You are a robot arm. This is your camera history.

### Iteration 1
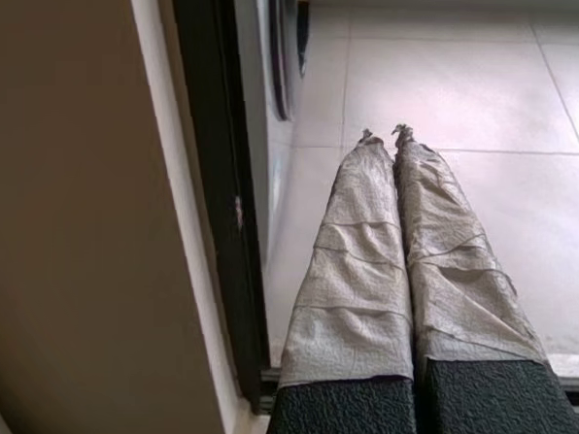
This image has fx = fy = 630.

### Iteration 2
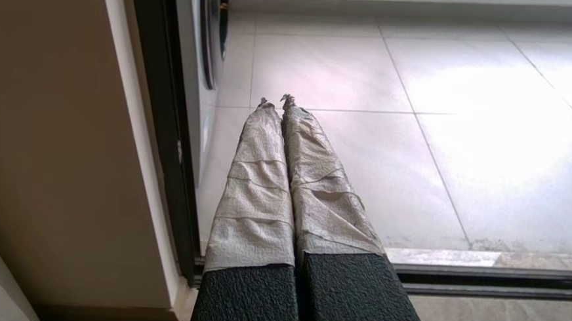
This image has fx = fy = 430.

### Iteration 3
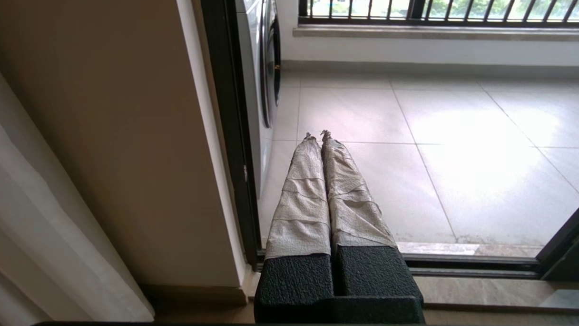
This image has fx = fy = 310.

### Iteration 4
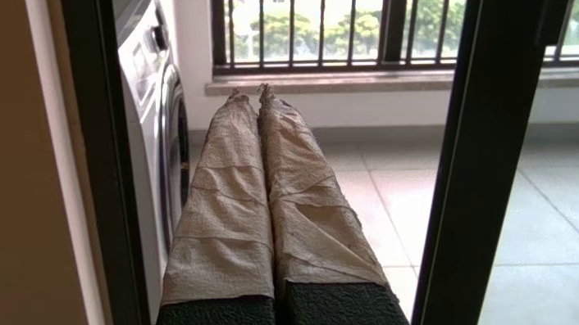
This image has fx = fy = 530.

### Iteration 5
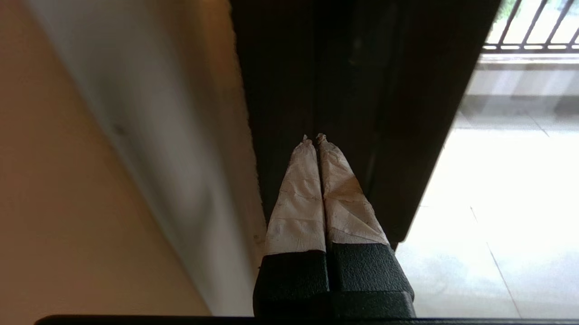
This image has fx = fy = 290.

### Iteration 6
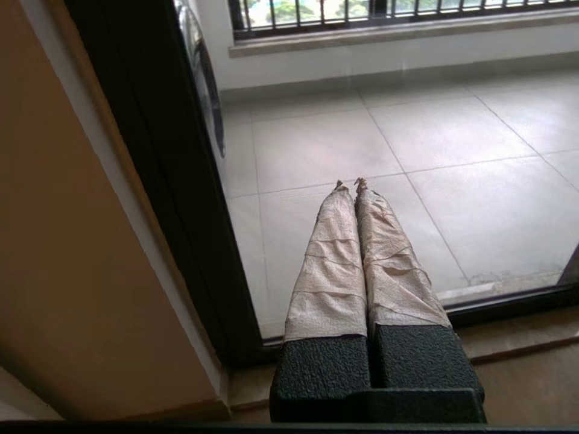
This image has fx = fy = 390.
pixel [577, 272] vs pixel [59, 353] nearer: pixel [59, 353]
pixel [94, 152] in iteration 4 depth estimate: 619 mm
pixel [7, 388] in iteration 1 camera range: 949 mm
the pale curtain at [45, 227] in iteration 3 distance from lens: 614 mm
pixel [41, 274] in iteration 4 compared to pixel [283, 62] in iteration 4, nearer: pixel [41, 274] in iteration 4
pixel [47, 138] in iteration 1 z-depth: 602 mm
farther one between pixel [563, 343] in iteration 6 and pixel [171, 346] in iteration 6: pixel [563, 343] in iteration 6
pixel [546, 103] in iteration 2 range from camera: 1919 mm
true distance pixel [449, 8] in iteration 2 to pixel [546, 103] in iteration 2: 971 mm
